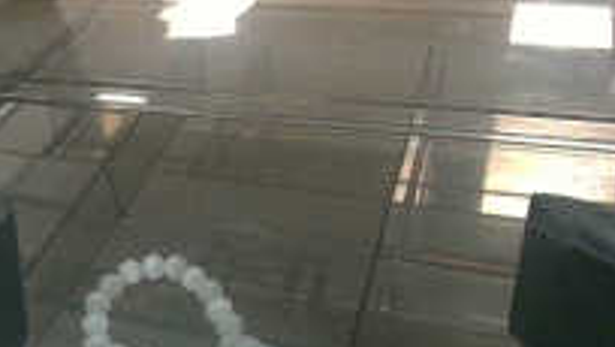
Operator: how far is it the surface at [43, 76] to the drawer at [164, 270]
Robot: 64 millimetres.
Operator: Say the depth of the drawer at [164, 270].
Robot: 152 millimetres.
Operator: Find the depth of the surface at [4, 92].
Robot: 162 millimetres.
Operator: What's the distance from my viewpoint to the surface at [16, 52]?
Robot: 186 millimetres.
